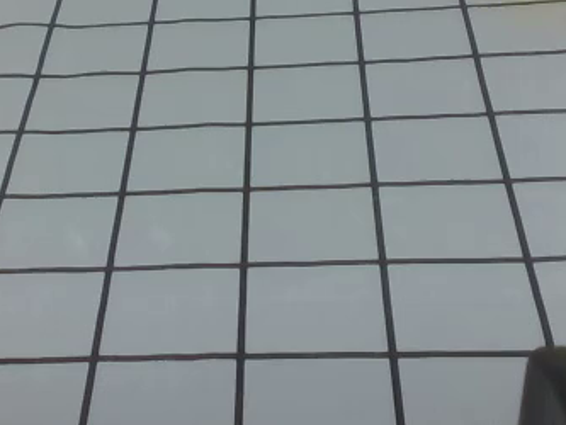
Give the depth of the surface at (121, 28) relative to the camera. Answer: 48.1 cm
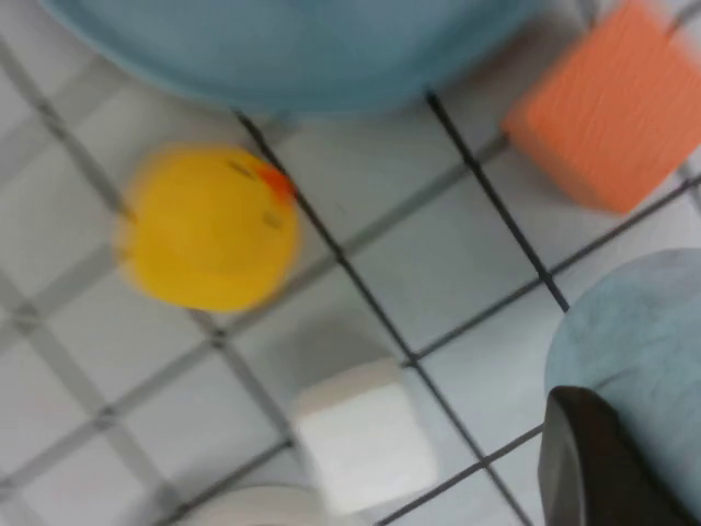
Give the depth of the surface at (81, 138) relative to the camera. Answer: 23.8 cm
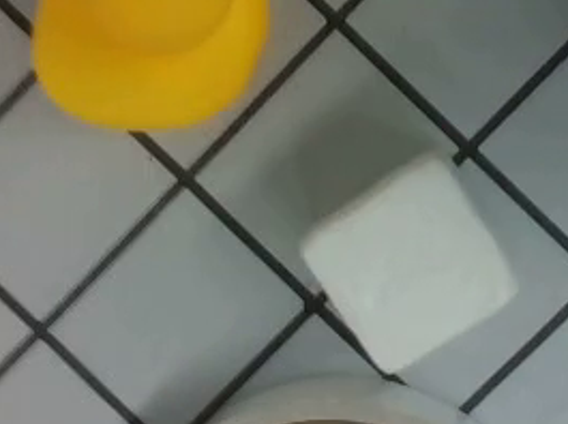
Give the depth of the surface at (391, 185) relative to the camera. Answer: 25.7 cm
